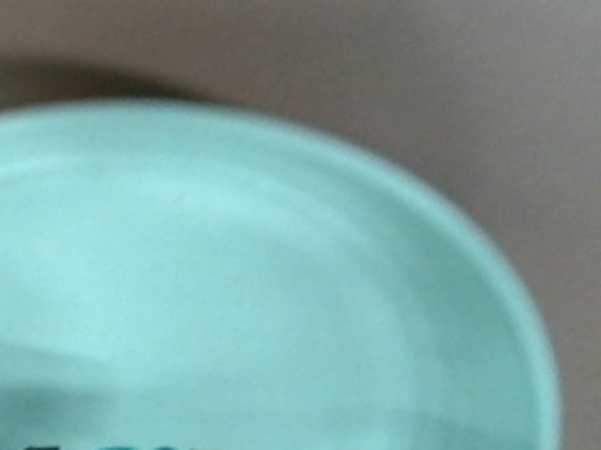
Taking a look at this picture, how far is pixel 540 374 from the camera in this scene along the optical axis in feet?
0.599

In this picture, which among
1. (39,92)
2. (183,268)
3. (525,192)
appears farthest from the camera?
(525,192)

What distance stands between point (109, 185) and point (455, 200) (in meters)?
0.078

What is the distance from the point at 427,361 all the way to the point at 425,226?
4.4cm

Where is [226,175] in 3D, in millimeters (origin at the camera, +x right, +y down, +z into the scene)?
(-15, -10, 158)

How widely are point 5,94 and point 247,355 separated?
0.079 m

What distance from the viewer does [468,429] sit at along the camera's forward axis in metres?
0.202

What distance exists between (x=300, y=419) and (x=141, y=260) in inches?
2.37

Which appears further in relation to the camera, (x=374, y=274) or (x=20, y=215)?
(x=374, y=274)

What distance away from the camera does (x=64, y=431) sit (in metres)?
0.183

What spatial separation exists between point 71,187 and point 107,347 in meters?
0.041

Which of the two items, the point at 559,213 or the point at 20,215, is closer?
the point at 20,215

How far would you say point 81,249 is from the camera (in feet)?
0.530

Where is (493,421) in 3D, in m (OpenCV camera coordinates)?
(0.043, 0.045, 0.198)

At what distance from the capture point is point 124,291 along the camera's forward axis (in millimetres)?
170

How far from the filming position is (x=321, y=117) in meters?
0.170

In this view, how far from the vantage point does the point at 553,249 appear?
203mm

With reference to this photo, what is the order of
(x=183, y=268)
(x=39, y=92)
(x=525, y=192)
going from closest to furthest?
(x=39, y=92) → (x=183, y=268) → (x=525, y=192)

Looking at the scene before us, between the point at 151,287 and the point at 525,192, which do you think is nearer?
the point at 151,287

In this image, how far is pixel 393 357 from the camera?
19.4 centimetres

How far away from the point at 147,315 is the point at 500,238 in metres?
0.083

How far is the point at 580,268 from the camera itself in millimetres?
208

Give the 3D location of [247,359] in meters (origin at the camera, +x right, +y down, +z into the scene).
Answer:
(-0.012, 0.030, 0.187)
